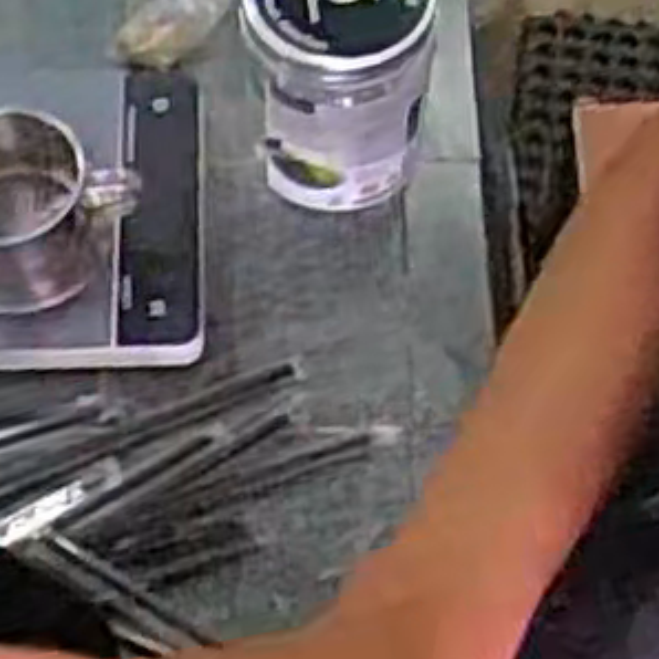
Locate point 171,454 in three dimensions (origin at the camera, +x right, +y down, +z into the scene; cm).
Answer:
(-7.4, 5.8, 69.7)

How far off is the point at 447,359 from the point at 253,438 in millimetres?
111

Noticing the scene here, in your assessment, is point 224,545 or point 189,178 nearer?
point 224,545

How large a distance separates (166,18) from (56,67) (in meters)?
0.068

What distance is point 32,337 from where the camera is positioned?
27.85 inches

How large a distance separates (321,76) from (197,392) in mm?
165

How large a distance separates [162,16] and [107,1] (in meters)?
0.052

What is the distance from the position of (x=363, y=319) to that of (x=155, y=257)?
11.0 centimetres

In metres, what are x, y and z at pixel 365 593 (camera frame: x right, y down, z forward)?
(0.011, 0.080, 0.467)

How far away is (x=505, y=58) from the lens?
2.070 metres

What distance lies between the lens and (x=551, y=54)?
2.033m

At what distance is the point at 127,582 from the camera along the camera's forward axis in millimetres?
670

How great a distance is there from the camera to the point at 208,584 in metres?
0.678

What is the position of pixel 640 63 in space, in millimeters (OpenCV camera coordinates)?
(429, -368, 2060)

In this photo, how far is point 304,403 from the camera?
722 millimetres

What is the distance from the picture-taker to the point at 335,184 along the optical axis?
74.7 centimetres

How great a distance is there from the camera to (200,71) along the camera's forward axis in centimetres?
78.7

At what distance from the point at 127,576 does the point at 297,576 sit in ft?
0.252

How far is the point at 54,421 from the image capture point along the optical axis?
70.5 cm
